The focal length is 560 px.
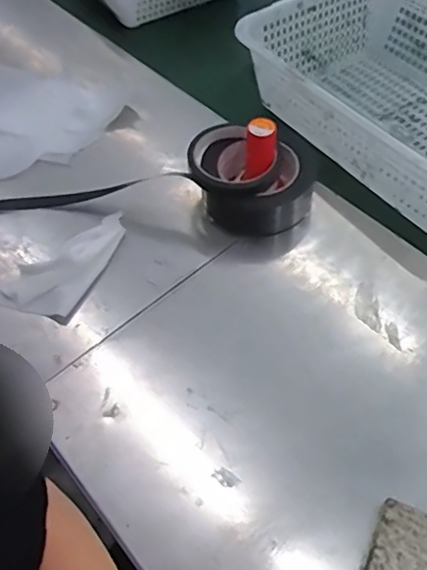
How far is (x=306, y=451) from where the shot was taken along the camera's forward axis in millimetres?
484

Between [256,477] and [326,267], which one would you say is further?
[326,267]

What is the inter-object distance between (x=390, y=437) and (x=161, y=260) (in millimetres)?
277

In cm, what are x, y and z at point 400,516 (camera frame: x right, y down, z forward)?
(13.9, 17.2, 43.2)

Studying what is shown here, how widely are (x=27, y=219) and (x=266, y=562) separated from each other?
1.406 feet

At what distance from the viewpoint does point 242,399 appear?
0.51m

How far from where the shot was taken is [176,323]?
0.56 metres

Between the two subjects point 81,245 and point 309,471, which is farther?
point 81,245

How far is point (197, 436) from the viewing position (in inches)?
19.28

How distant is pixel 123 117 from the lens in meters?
0.74

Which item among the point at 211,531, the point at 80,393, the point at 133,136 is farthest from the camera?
the point at 133,136

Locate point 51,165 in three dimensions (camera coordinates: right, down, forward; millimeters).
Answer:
(-203, -150, 692)

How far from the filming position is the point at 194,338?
0.55 meters

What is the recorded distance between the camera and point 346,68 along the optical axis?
85.7 cm

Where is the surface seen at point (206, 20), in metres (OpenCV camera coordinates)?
(-0.013, -0.470, 0.982)

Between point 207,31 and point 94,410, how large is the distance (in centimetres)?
75.1

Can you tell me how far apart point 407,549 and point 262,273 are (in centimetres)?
27.8

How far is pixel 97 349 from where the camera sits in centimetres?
54.1

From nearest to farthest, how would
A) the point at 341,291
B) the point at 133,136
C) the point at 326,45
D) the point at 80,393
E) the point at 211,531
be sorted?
the point at 211,531 → the point at 80,393 → the point at 341,291 → the point at 133,136 → the point at 326,45

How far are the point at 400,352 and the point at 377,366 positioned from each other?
0.03m

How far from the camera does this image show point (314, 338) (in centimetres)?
53.7

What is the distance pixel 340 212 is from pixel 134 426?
326mm

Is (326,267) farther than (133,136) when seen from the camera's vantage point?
No
